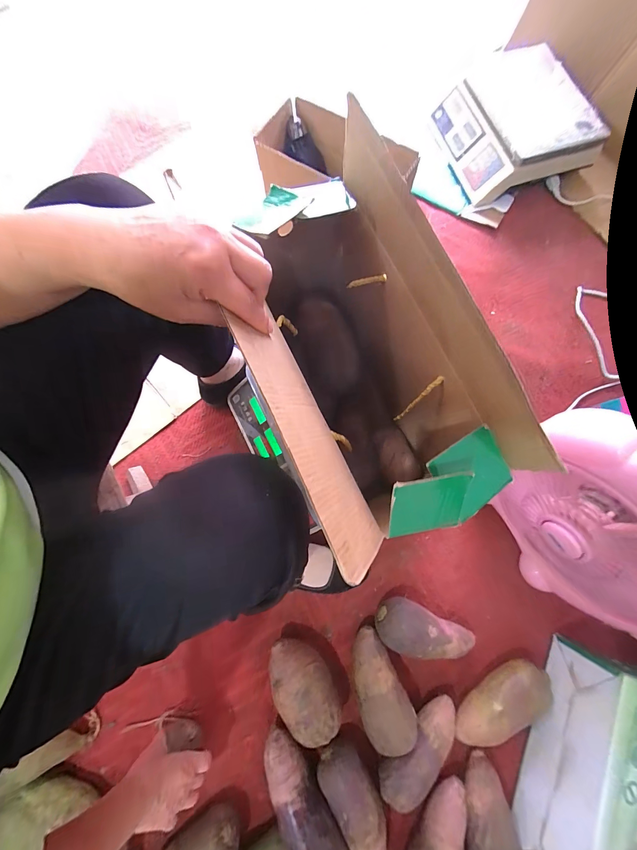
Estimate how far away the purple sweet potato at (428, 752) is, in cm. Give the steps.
Edges: (455, 707), (384, 802)
Real span ≈ 19.2 cm
Apparent span = √((455 − 384)² + (802 − 707)²) = 119 px
Focal length ≈ 310 px
Distance = focal length × real span / apparent span = 310 × 19.2 / 119 = 50.0 cm
